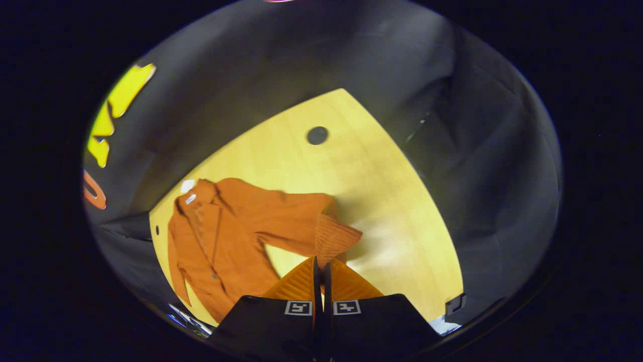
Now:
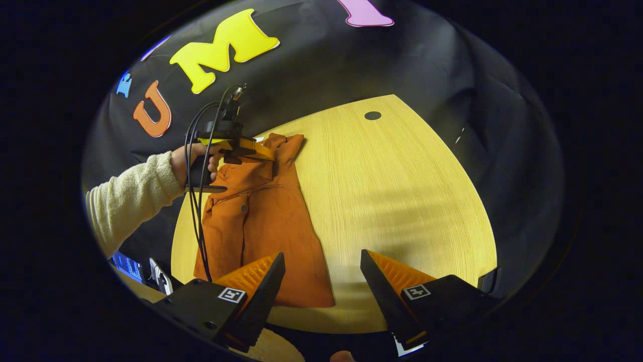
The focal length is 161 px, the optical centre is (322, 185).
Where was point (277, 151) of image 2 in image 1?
[213, 208]
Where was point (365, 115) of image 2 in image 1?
[307, 136]
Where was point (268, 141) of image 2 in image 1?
[198, 195]
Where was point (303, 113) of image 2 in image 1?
[226, 139]
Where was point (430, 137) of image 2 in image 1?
[403, 170]
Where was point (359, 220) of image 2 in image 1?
hidden
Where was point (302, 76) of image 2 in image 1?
[206, 97]
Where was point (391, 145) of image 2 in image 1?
[350, 193]
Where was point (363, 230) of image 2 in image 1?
hidden
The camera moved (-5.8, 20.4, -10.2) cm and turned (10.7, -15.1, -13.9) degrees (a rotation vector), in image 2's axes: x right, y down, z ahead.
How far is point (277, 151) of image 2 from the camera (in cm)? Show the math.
Match in image 1: (213, 208)
Lens distortion: too large to triangulate
Depth by eye ≈ 48.8 cm
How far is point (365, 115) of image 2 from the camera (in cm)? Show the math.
Match in image 1: (307, 136)
Lens distortion: too large to triangulate
Depth by eye ≈ 47.4 cm
